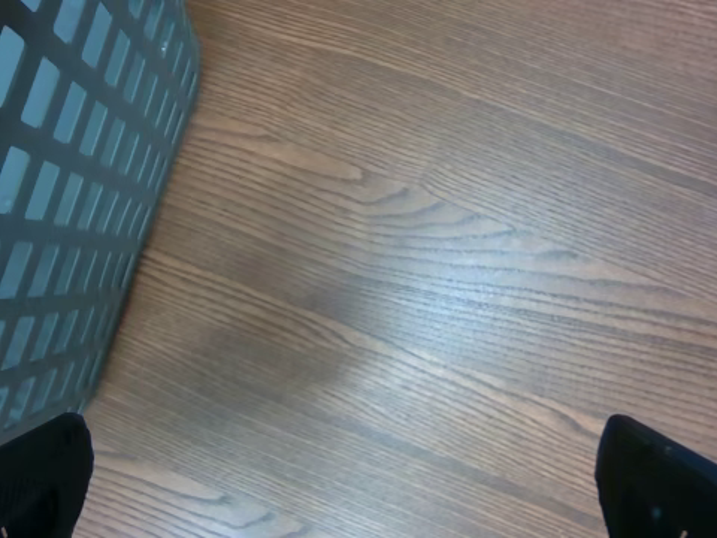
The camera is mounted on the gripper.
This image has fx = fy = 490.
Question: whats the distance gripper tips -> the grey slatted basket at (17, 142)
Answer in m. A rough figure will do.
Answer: Distance is 0.17 m.

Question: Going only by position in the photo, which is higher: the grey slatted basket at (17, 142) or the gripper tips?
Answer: The grey slatted basket at (17, 142) is higher in the photo.

